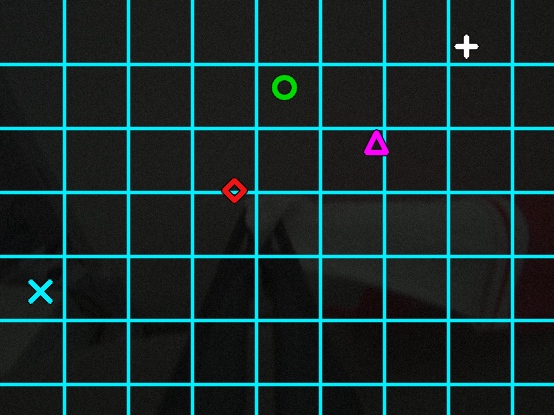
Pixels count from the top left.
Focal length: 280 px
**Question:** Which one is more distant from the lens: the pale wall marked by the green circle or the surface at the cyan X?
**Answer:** The surface at the cyan X.

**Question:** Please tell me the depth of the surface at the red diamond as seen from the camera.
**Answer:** 38.8 cm.

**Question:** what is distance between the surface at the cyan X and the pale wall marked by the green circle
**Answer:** 62.6 cm.

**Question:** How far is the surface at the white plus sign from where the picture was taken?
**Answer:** 31.2 cm.

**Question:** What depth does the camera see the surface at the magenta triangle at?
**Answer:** 36.8 cm.

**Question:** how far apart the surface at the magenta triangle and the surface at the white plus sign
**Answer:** 13.3 cm.

